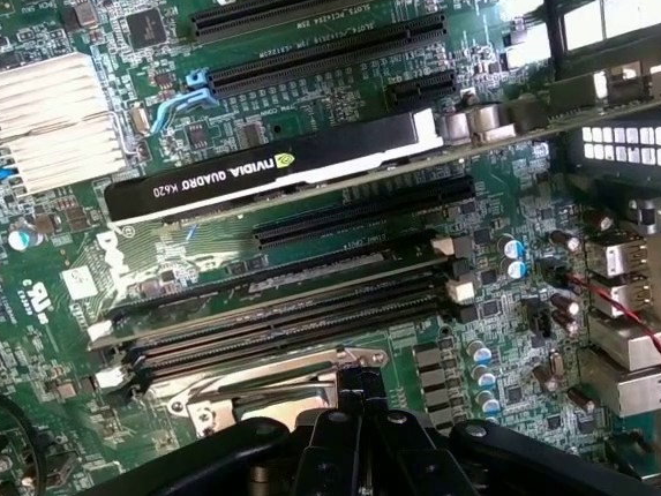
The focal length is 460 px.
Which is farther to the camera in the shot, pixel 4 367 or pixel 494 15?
pixel 4 367

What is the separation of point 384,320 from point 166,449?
0.395 feet

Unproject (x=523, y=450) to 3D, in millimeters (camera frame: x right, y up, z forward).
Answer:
(39, -41, 92)

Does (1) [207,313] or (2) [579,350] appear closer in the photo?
(1) [207,313]

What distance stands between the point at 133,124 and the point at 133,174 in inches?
0.78

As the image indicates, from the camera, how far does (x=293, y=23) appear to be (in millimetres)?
168

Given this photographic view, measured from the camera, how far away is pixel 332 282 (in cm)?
16.4

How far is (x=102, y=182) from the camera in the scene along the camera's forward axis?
0.588ft

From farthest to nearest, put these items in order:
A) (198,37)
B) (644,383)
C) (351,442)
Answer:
1. (644,383)
2. (198,37)
3. (351,442)

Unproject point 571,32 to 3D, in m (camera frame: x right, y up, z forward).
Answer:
(0.088, 0.079, 0.165)

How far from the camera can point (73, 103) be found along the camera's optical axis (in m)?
0.162

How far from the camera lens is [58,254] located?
0.186 metres

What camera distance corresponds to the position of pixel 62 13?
0.163 metres

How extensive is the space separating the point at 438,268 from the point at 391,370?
56 mm

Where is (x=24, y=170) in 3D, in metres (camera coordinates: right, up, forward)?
(-0.116, 0.029, 0.168)

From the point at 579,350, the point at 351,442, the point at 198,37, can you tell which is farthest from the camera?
the point at 579,350

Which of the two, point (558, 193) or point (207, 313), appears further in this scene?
point (558, 193)

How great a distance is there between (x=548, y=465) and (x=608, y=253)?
124 mm

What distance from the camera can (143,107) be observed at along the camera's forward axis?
6.80 inches

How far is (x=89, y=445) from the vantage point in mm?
209

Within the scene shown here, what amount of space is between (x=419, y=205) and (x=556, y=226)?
0.210 feet

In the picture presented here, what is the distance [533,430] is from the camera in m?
0.219

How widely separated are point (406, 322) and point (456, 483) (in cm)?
12.0
